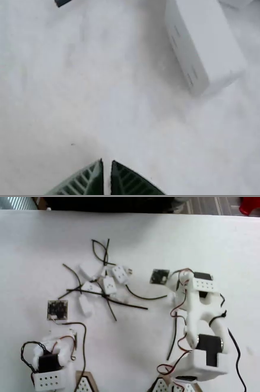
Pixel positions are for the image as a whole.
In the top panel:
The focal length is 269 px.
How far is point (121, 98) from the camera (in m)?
0.161
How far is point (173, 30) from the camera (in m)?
0.155
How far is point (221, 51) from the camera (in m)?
0.136
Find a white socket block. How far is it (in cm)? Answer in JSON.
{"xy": [205, 36], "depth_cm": 13.7}
